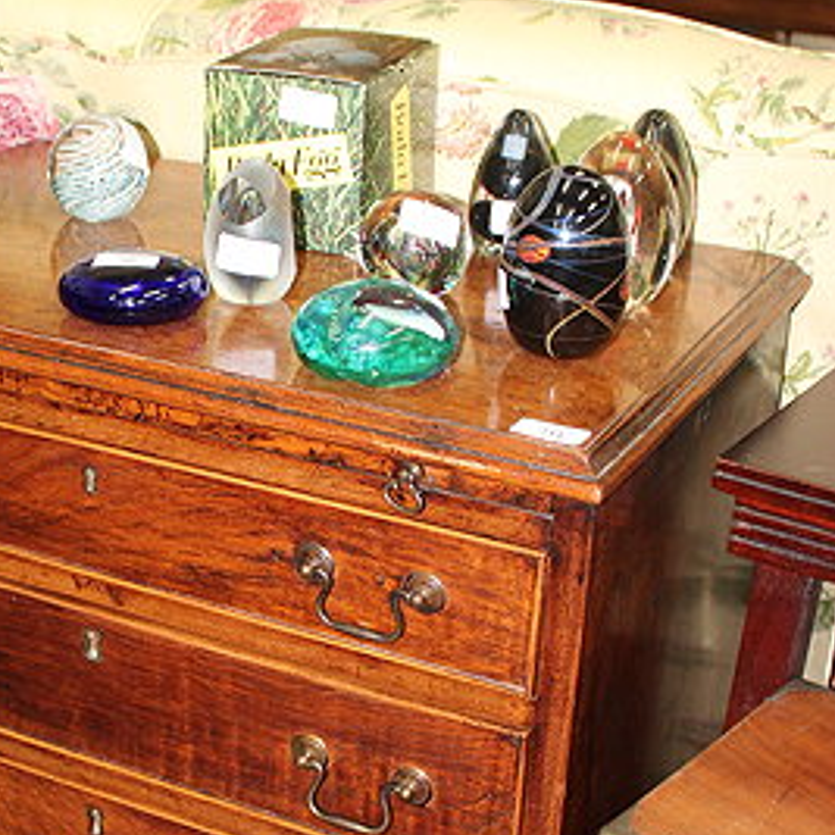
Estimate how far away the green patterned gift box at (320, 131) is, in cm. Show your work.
Opposite edges: (202, 144), (435, 144)
True size ~ 19.9 cm
Size in pixels = 435 - 202 = 233 px
Focal length ~ 1890 px
Distance = focal length * true size / size in pixels = 1890 * 19.9 / 233 = 161.4 cm
